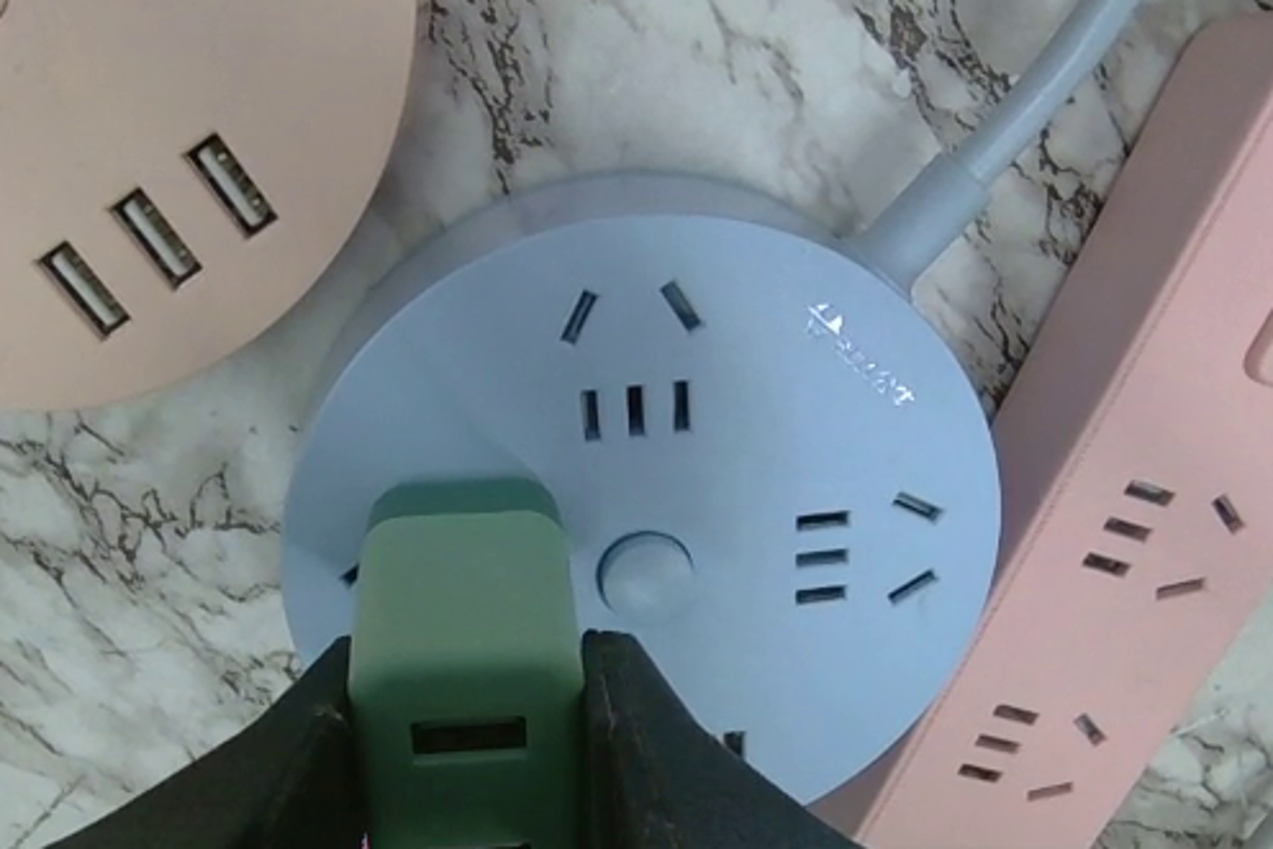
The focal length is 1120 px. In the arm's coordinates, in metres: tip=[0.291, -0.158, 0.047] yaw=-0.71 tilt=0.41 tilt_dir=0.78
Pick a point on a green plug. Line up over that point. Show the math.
Green plug: pixel (460, 568)
Going straight down, the gripper lands at: (482, 657)
Gap right in the picture ≈ -0.002 m
Gap up in the picture ≈ 0.018 m
Picture right, in the arm's axes = (cos(yaw), sin(yaw)) = (cos(-0.71), sin(-0.71)) = (0.758, -0.652)
Picture up, in the arm's axes = (-sin(yaw), cos(yaw)) = (0.652, 0.758)
Move = gap right × picture right + gap up × picture up = -0.002 × (0.758, -0.652) + 0.018 × (0.652, 0.758) = (0.010, 0.015) m
New position = tip + move = (0.291, -0.158) + (0.010, 0.015) = (0.301, -0.143) m
Distance to move = √(0.010² + 0.015²) = 0.018 m
Lined up to begin with (within 0.02 m)? 0.018 < 0.02, so yes
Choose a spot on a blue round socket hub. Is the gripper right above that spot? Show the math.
Blue round socket hub: pixel (725, 380)
Going straight down, the gripper lands at: (482, 657)
Gap right in the picture ≈ 0.034 m
Gap up in the picture ≈ 0.032 m
Picture right, in the arm's axes = (cos(yaw), sin(yaw)) = (cos(-0.71), sin(-0.71)) = (0.758, -0.652)
Picture up, in the arm's axes = (-sin(yaw), cos(yaw)) = (0.652, 0.758)
Move = gap right × picture right + gap up × picture up = 0.034 × (0.758, -0.652) + 0.032 × (0.652, 0.758) = (0.047, 0.002) m
New position = tip + move = (0.291, -0.158) + (0.047, 0.002) = (0.338, -0.156) m
Distance to move = √(0.047² + 0.002²) = 0.047 m
Lined up (within 0.02 m)? 0.047 ≥ 0.02, so no
